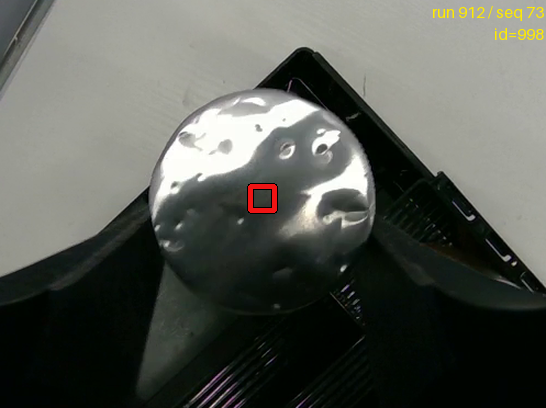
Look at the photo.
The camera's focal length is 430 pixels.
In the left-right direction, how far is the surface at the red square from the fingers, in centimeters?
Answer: 0.3 centimeters to the right.
